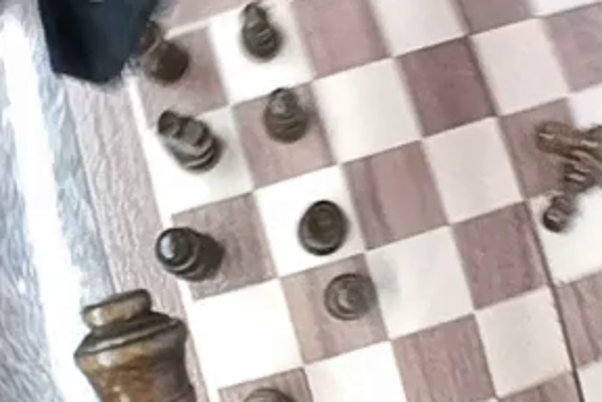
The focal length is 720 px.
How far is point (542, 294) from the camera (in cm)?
22.2
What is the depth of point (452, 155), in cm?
23.5
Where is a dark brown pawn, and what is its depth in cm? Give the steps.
Position in the image: (325, 227)
Edges: (322, 202), (322, 254)
Span in pixels = 254 - 202 = 52 px
True span ≈ 1.7 cm
Depth = focal length × true span / span in pixels = 720 × 1.7 / 52 = 23.5 cm
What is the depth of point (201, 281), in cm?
23.6
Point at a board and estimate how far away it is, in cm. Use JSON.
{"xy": [552, 388], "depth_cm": 21.5}
